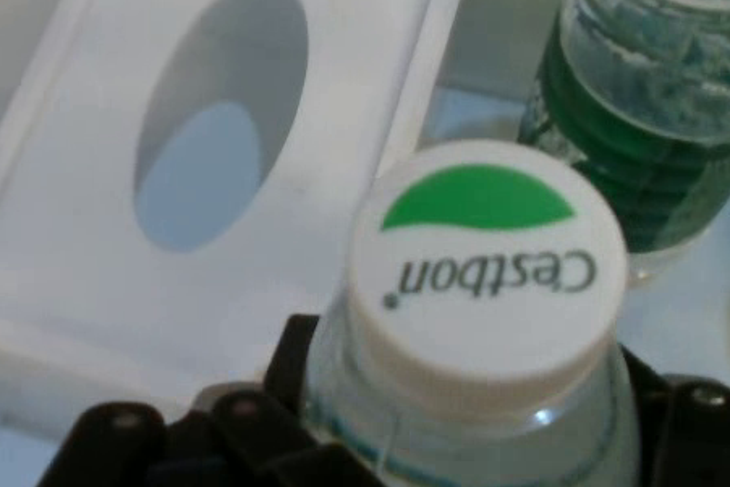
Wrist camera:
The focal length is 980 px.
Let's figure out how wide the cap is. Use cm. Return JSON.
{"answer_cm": 3.3}
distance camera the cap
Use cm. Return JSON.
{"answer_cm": 12.2}
